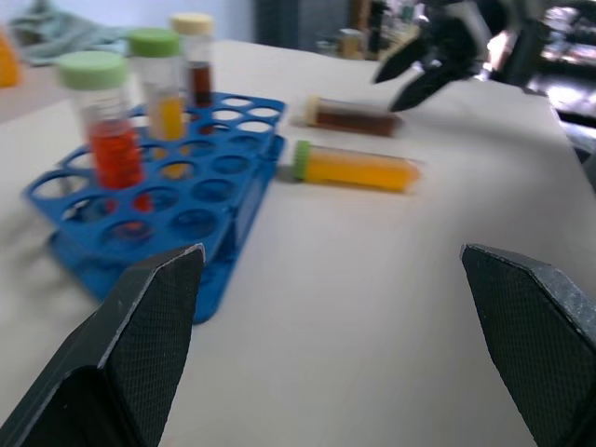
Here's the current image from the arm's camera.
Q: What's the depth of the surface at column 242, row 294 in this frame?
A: Its depth is about 22.6 centimetres.
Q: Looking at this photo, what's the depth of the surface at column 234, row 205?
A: It's roughly 22.7 centimetres from the lens.
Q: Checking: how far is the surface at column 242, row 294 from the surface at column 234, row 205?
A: That's roughly 5.5 centimetres.
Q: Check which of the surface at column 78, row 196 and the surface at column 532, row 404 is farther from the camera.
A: The surface at column 78, row 196 lies farther out.
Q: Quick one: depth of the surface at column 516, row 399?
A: Approximately 7.7 centimetres.
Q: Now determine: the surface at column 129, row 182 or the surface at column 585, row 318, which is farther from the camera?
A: The surface at column 129, row 182 is further away.
